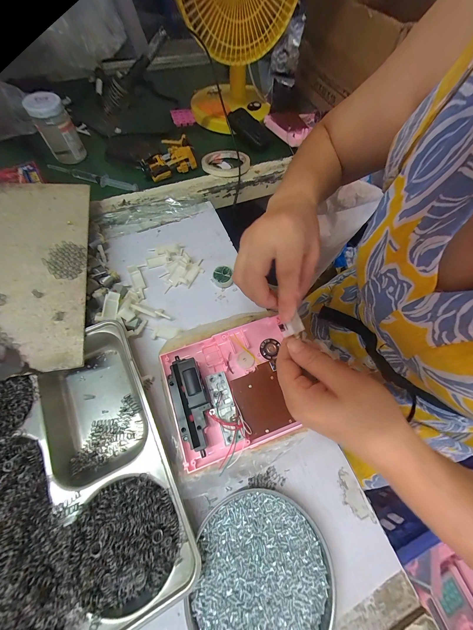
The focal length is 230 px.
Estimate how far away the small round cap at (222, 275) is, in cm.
37.6
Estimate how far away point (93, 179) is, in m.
0.447
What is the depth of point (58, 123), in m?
0.420
